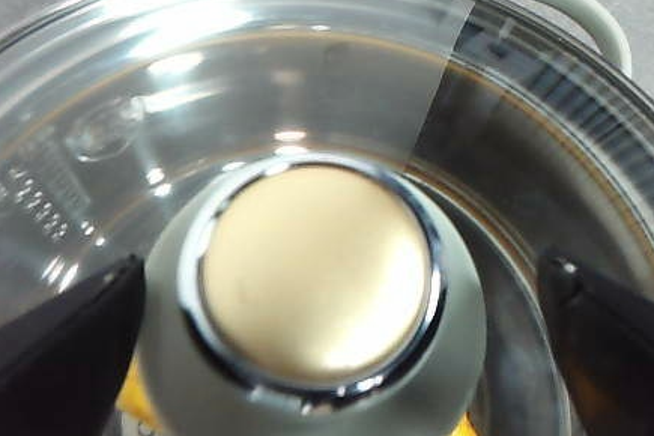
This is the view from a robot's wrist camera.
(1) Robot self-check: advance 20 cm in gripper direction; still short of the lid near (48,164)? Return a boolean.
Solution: False
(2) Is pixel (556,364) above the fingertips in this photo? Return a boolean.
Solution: False
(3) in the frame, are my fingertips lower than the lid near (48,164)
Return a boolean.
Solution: True
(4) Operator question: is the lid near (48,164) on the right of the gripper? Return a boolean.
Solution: False
